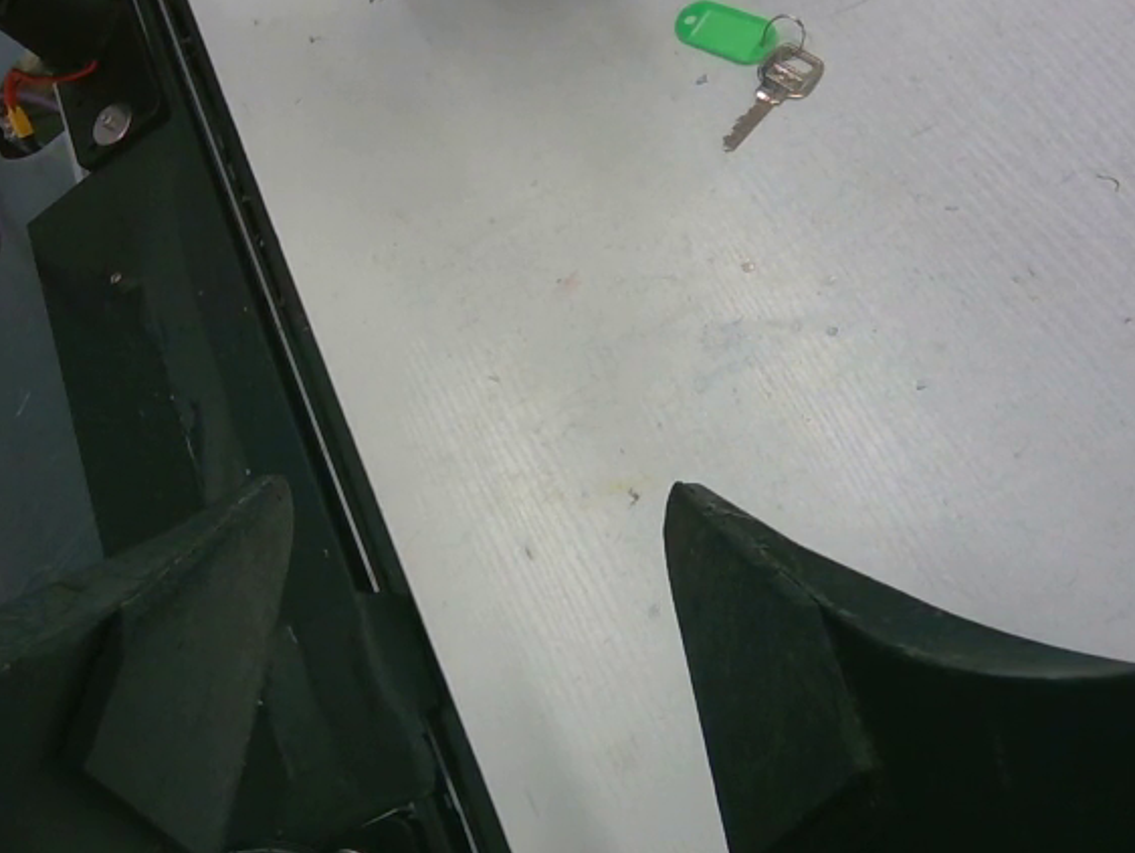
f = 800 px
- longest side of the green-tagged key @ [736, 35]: 0.05 meters.
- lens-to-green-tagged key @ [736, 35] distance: 0.35 meters.
